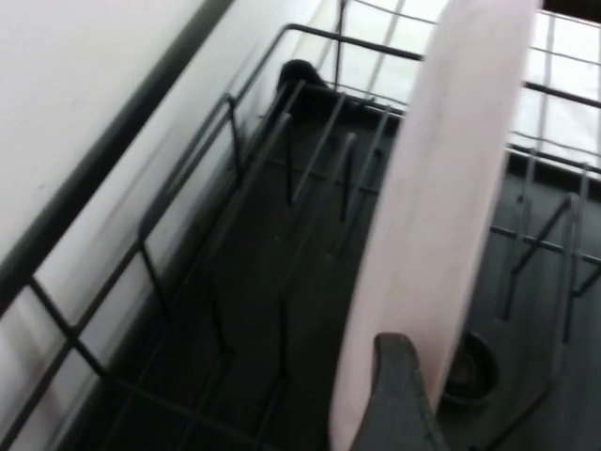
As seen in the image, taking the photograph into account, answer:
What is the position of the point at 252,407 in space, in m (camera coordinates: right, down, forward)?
(-0.018, 0.076, 0.248)

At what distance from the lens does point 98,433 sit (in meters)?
0.234

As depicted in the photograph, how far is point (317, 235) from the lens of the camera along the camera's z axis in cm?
30.6

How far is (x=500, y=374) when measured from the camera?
0.261 metres

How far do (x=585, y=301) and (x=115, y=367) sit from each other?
229 mm

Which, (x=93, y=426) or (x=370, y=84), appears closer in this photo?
(x=93, y=426)

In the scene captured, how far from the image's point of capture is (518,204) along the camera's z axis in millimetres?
324

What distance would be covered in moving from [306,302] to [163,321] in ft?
0.228

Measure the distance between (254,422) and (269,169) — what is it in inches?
5.73

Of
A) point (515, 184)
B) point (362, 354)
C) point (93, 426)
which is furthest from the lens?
point (515, 184)

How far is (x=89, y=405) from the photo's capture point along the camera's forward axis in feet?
0.794

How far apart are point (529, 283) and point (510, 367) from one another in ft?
0.167

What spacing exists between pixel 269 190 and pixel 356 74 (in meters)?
0.123

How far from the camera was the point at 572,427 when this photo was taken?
0.813 feet

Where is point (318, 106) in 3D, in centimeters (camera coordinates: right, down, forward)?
(1.5, -8.0, 36.0)

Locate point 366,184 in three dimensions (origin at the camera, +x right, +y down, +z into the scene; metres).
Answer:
(0.042, -0.028, 0.329)

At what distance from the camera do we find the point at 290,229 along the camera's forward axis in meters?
0.306

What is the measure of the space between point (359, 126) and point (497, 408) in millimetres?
184

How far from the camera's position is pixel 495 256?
301mm

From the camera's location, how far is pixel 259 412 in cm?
24.7

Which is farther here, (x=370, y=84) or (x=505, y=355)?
(x=370, y=84)

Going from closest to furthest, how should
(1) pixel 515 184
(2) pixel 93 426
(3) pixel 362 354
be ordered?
(3) pixel 362 354 → (2) pixel 93 426 → (1) pixel 515 184
